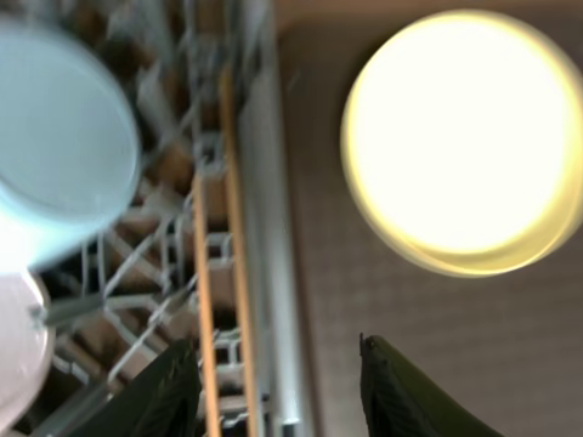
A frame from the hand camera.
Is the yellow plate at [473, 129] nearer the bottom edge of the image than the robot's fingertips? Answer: No
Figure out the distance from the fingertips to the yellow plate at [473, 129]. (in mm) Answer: About 270 millimetres
